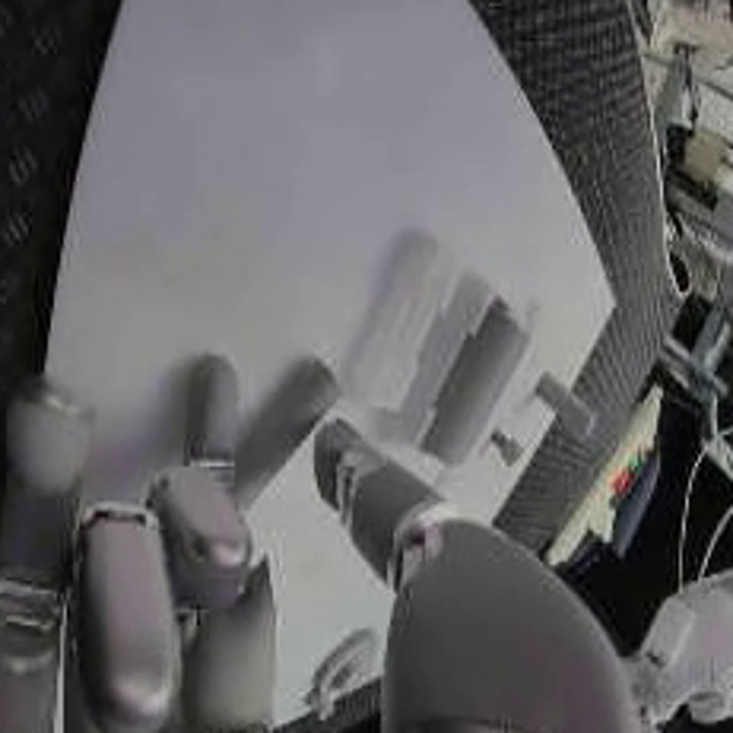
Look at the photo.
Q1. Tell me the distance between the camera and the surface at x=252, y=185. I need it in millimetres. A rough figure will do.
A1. 112 millimeters

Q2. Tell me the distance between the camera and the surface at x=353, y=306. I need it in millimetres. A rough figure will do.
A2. 154 millimeters

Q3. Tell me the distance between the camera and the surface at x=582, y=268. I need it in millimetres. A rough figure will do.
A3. 271 millimeters

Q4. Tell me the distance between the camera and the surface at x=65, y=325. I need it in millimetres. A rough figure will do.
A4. 90 millimeters

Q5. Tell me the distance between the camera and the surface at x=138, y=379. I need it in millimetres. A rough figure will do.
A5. 110 millimeters

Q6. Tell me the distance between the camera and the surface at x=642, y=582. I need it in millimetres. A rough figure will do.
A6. 1926 millimeters

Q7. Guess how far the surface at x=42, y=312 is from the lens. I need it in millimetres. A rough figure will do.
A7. 89 millimeters

